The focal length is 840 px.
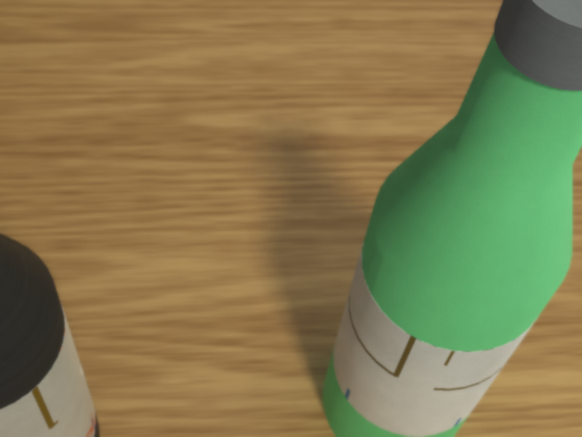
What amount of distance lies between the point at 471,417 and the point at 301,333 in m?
0.083

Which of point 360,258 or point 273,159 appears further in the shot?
point 273,159

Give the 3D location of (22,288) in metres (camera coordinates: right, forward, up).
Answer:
(-0.075, 0.236, -0.019)

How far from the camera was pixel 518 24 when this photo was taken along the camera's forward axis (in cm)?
17.5

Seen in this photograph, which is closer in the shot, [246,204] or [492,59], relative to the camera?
[492,59]

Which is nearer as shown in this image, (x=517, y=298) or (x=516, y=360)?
(x=517, y=298)

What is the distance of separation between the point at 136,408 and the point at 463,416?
0.136 meters

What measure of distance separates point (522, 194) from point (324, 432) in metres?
0.180

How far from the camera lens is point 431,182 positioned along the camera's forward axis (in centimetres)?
22.3

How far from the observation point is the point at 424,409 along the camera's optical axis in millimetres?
293

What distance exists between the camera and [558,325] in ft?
1.285

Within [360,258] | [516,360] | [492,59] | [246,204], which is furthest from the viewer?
[246,204]

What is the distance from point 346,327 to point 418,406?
3.7 cm

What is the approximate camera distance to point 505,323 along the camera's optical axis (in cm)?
23.9

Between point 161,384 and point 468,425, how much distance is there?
5.23 inches

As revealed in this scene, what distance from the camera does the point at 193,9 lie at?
1.605 ft

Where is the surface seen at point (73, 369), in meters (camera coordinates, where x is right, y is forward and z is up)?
(-0.073, 0.282, -0.051)

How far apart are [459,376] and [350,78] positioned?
239mm

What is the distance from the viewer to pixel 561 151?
19.8 centimetres

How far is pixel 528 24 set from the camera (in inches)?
6.78

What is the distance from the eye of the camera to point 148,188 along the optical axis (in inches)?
16.41

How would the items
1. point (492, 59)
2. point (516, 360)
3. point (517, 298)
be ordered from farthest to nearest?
point (516, 360) > point (517, 298) > point (492, 59)

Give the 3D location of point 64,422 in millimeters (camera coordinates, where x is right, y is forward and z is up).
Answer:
(-78, 288, -70)
